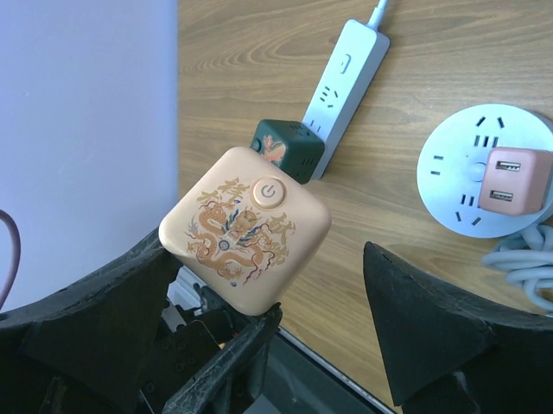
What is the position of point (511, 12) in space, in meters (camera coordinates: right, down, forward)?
(0.175, -0.148, 0.253)

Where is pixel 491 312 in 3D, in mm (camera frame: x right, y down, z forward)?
(48, 23, 75)

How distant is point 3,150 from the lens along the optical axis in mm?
589

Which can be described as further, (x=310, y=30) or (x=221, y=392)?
(x=310, y=30)

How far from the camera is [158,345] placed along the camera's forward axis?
7.81 inches

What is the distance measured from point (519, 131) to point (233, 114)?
16.07 inches

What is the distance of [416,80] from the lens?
315 mm

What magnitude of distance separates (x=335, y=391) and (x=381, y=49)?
409 millimetres

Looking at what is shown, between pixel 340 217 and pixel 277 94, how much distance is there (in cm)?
19.1

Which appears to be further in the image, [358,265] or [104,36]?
[104,36]

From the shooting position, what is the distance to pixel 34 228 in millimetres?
646

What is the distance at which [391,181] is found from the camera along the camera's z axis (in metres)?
0.347

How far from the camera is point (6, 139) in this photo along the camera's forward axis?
1.927 feet

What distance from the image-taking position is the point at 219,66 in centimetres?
56.6

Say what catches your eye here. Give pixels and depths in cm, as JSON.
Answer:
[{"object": "green cube", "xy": [287, 147], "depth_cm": 33.7}, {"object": "pink cube", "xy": [514, 179], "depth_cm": 19.9}, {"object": "tan cube", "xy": [246, 228], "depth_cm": 13.8}]

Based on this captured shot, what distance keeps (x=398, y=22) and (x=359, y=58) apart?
4.8 cm

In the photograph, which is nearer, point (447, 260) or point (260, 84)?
point (447, 260)

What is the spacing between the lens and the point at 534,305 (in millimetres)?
264
